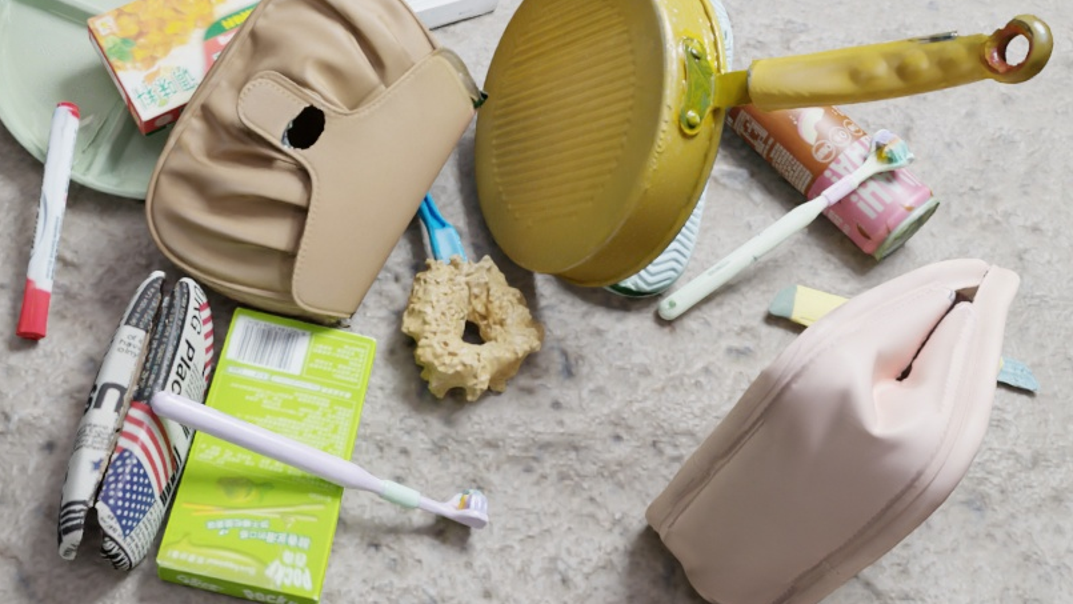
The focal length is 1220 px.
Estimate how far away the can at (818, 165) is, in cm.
82.0
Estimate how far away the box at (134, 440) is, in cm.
64.7
